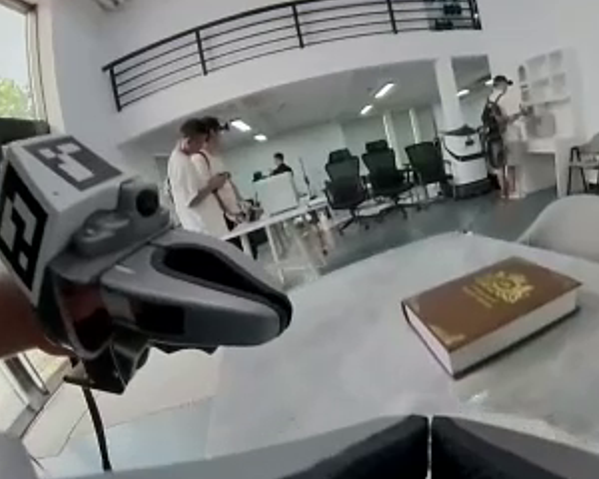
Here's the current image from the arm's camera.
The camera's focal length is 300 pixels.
Prompt: More than 600 cm between the camera and point (558, 28)? (yes/no)
Response: no

Prompt: How far does point (310, 80) sit from point (310, 260)? Reply in plain English.
Response: distance from point (310, 260) to point (310, 80) is roughly 378 cm

Prompt: Give me the range from the camera to point (310, 260). Reply in plain English.
Response: The camera depth at point (310, 260) is 235 cm.

